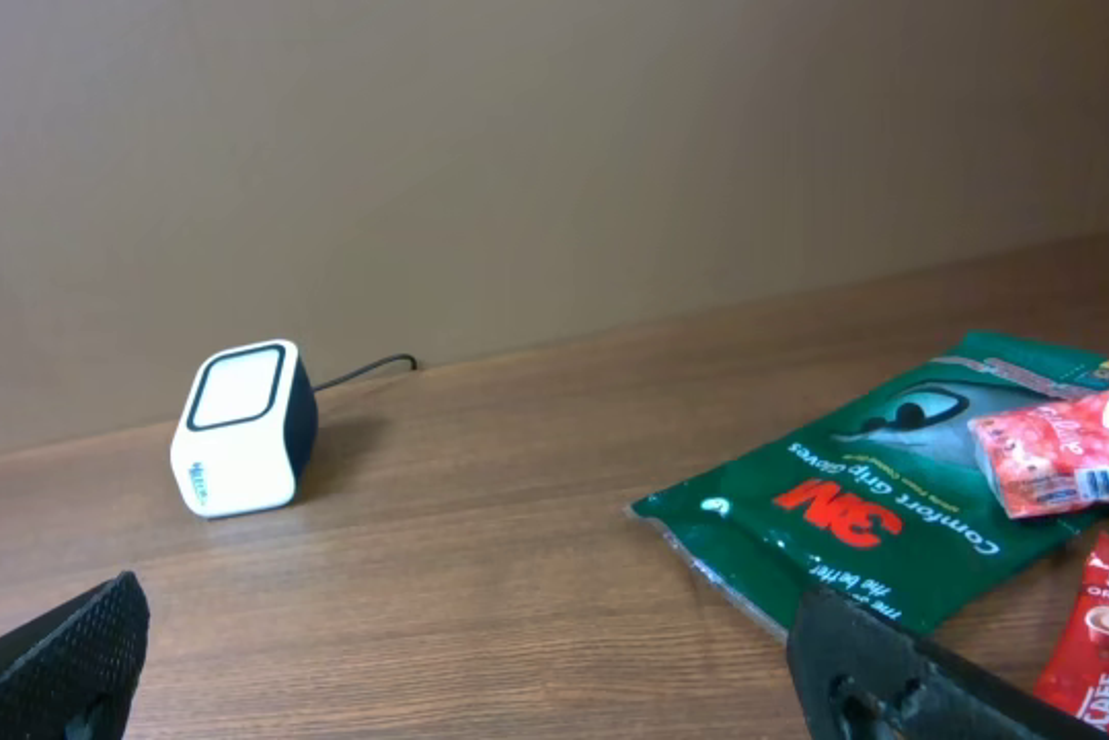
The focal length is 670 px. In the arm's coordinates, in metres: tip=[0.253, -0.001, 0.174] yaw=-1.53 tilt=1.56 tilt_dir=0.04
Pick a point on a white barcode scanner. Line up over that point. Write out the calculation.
White barcode scanner: pixel (243, 438)
Where the gripper would land: below the picture
Error right in the picture ≈ -0.196 m
Error up in the picture ≈ 0.335 m
Picture right, in the arm's axes = (cos(yaw), sin(yaw)) = (cos(-1.53), sin(-1.53)) = (0.041, -0.999)
Picture up, in the arm's axes = (-sin(yaw), cos(yaw)) = (0.999, 0.041)
Move = error right * picture right + error up * picture up = -0.196 * (0.041, -0.999) + 0.335 * (0.999, 0.041) = (0.327, 0.210) m
New position = tip + move = (0.253, -0.001) + (0.327, 0.210) = (0.580, 0.209) m
Length of the move = sqrt(0.327^2 + 0.210^2) = 0.389 m
Lined up before the move (within 0.02 m)? 0.389 >= 0.02, so no
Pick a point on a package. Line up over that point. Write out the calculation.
Package: pixel (855, 510)
Where the gripper would land: below the picture
Error right in the picture ≈ 0.155 m
Error up in the picture ≈ 0.194 m
Picture right, in the arm's axes = (cos(yaw), sin(yaw)) = (cos(-1.53), sin(-1.53)) = (0.041, -0.999)
Picture up, in the arm's axes = (-sin(yaw), cos(yaw)) = (0.999, 0.041)
Move = error right * picture right + error up * picture up = 0.155 * (0.041, -0.999) + 0.194 * (0.999, 0.041) = (0.200, -0.147) m
New position = tip + move = (0.253, -0.001) + (0.200, -0.147) = (0.453, -0.148) m
Length of the move = sqrt(0.200^2 + (-0.147)^2) = 0.248 m
Lined up before the move (within 0.02 m)? 0.248 >= 0.02, so no
